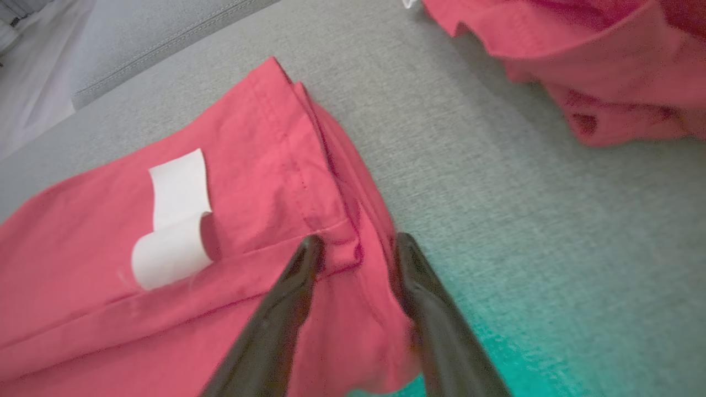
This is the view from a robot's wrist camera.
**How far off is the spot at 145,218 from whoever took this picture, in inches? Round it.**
5 in.

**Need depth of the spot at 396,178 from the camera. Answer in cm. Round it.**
11 cm.

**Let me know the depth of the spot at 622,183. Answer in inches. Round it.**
4 in.

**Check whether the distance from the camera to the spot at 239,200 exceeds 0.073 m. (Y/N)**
Y.

